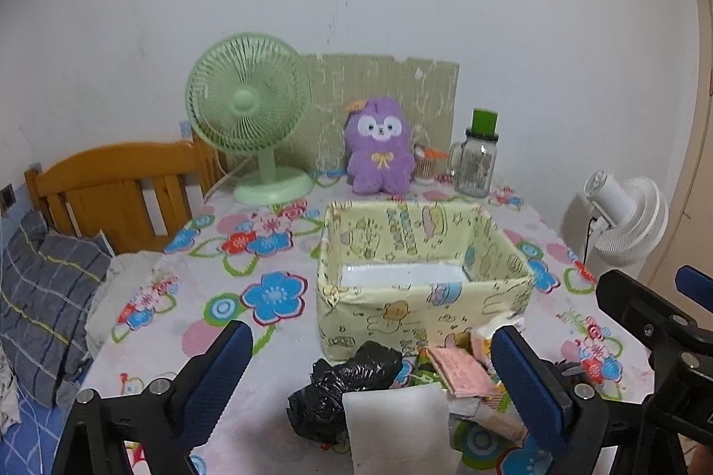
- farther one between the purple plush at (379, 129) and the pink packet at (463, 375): purple plush
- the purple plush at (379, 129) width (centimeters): 12.4
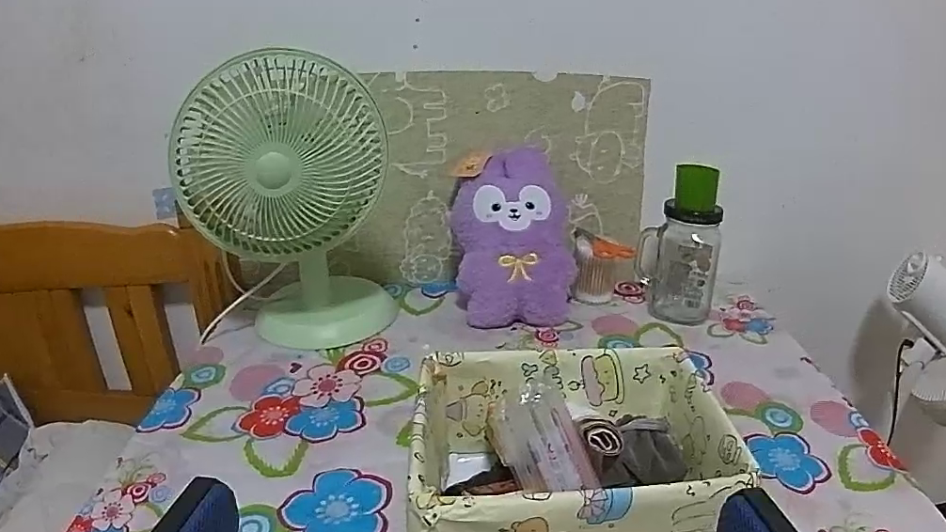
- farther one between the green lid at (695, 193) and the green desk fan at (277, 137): green lid
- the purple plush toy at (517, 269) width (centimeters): 12.3
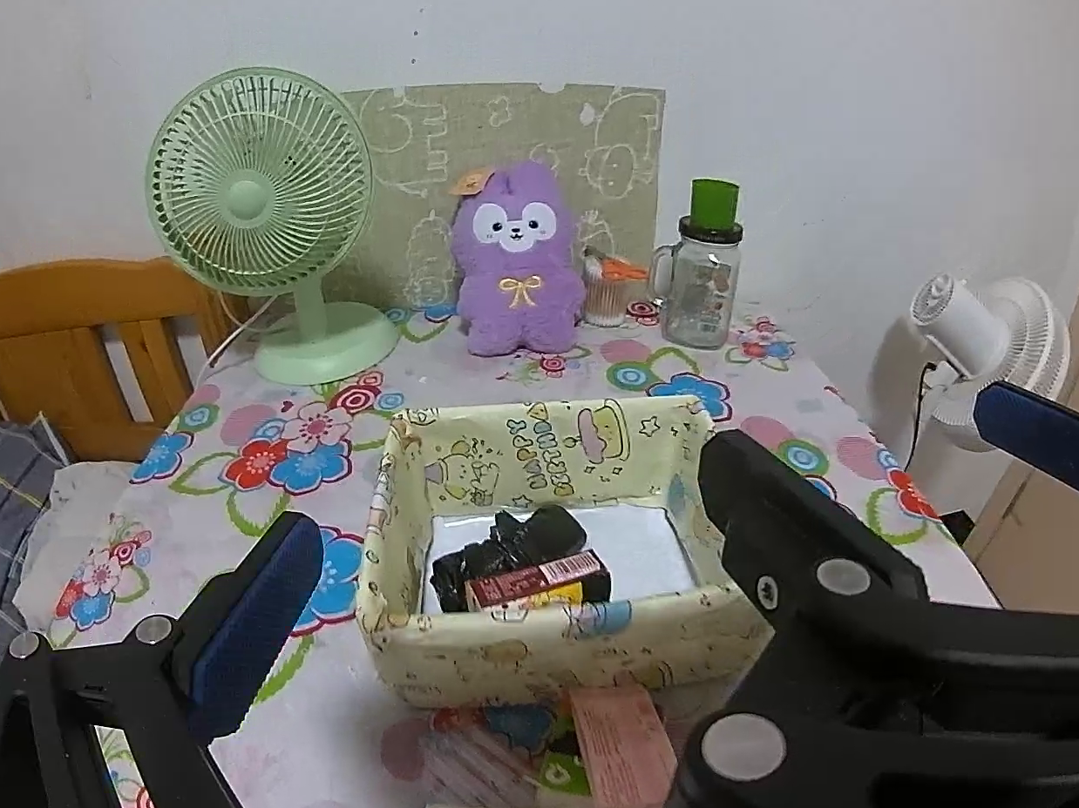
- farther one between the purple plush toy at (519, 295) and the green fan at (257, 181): purple plush toy
